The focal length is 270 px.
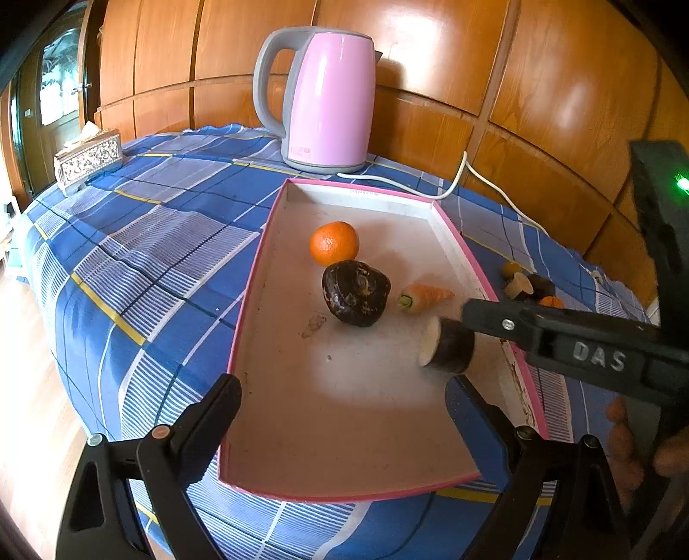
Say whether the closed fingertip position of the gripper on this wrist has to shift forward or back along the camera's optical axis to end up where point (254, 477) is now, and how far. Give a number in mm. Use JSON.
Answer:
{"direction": "back", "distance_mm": 23}

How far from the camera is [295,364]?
15.8cm

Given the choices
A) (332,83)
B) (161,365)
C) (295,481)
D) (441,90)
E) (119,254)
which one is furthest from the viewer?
(441,90)

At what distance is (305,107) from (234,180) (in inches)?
5.77

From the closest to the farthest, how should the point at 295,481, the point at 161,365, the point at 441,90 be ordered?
the point at 295,481 < the point at 161,365 < the point at 441,90

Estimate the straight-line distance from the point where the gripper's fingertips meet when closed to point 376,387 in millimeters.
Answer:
38

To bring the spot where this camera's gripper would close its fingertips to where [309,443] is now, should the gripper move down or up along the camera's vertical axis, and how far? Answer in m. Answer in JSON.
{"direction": "down", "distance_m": 0.042}

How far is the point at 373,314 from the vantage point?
174 mm

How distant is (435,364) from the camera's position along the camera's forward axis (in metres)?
0.16

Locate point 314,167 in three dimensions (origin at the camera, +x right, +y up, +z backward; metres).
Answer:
(-0.042, 0.200, -0.364)

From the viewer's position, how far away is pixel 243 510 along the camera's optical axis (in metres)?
0.11

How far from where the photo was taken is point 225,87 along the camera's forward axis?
0.47 metres

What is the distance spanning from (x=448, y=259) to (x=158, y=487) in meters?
0.29

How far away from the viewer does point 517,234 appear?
38.4 centimetres

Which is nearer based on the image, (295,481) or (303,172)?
(295,481)

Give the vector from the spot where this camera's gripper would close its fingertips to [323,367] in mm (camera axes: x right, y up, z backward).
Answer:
(-11, -7, -29)

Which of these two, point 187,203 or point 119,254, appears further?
point 187,203

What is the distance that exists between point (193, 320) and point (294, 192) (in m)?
0.19

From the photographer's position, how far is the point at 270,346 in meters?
0.16

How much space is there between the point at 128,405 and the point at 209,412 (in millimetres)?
112

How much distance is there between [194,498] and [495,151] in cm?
65.0

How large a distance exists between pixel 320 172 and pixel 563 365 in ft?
1.28

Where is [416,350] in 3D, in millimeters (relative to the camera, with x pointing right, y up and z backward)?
(52, -36, -179)

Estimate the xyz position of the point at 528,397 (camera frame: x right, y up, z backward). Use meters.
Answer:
(0.125, -0.065, -0.137)

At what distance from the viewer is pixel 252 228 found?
0.25 metres

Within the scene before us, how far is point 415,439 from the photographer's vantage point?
0.14 m

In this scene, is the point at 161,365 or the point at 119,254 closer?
the point at 161,365
